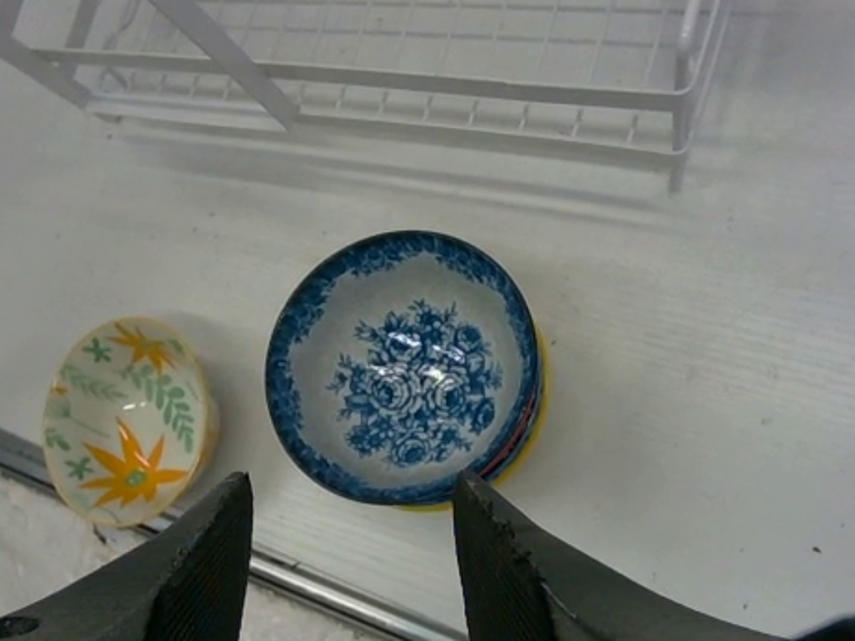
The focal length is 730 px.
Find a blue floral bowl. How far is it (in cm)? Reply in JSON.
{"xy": [402, 370], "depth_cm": 34.1}
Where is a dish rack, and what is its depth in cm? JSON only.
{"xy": [528, 36], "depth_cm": 41.0}
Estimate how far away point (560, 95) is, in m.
0.29
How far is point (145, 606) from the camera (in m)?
0.08
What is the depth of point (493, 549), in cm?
10.3
